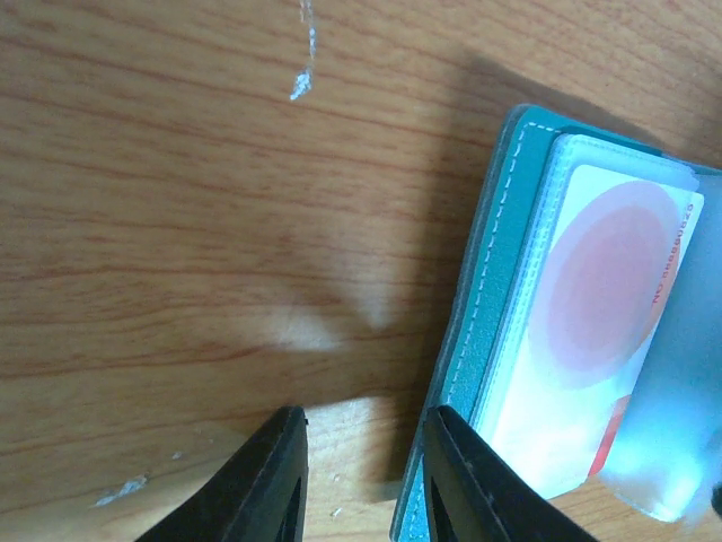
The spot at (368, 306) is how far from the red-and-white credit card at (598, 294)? 0.057 metres
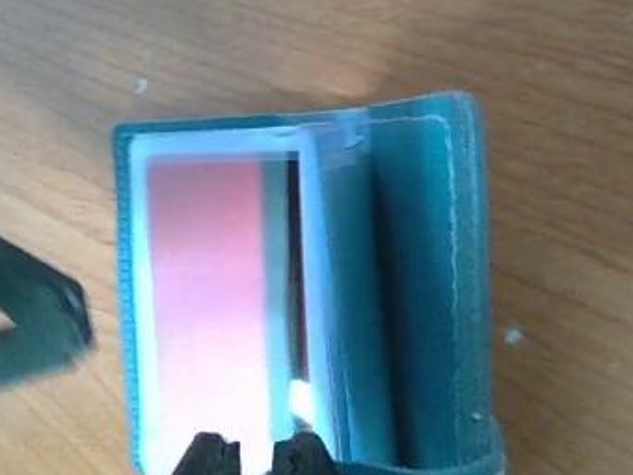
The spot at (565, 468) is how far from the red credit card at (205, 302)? 0.089 metres
